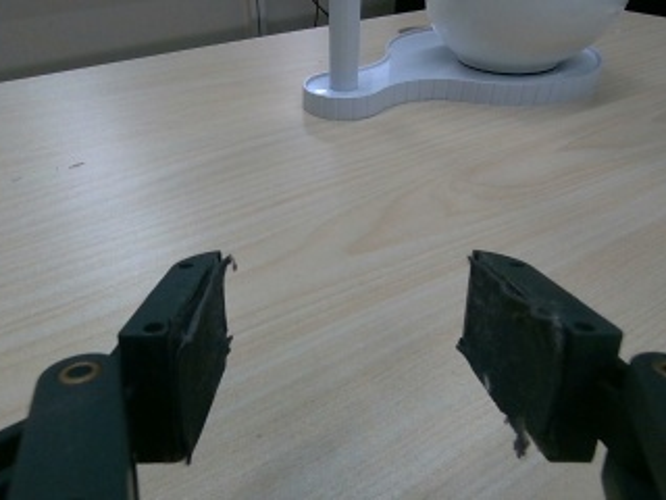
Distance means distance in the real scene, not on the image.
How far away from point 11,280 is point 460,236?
19.4 centimetres

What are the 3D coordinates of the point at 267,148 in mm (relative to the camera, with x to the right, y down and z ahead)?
(-40, -61, 273)

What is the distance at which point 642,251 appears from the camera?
20.2cm

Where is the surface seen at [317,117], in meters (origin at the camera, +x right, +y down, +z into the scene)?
(-0.011, -0.091, 0.310)

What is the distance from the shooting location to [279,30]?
1.465 meters

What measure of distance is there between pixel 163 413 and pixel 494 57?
0.321 metres

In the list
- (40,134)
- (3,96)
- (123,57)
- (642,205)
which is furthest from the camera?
(123,57)

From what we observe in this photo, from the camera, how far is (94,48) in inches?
47.72

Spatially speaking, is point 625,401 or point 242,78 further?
point 242,78

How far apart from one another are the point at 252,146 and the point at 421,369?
7.10 inches

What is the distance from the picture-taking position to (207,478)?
120 millimetres

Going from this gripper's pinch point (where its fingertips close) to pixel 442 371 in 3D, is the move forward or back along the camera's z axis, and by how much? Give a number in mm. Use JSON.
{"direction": "forward", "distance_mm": 36}

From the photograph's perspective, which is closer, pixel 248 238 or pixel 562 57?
pixel 248 238

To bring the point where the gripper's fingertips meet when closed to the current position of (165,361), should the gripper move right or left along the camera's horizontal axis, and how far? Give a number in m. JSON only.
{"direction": "left", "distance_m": 0.028}

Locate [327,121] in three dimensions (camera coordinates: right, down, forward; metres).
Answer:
(-0.004, -0.086, 0.305)

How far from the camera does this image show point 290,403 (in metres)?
0.139

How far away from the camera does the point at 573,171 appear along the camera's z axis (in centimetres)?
25.4

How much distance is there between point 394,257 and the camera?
19.6cm

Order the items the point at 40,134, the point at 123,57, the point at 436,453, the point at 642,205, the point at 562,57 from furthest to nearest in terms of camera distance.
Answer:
the point at 123,57
the point at 562,57
the point at 40,134
the point at 642,205
the point at 436,453

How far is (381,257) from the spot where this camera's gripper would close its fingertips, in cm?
8.4

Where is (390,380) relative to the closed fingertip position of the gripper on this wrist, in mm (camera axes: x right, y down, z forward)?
(15, 34, 33)

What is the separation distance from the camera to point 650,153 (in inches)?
10.69

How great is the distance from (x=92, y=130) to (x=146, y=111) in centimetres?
4.1

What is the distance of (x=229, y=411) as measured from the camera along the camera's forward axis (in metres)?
0.136

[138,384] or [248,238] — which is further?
[248,238]

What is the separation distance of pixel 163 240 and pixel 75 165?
10.1cm

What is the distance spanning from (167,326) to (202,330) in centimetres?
1.4
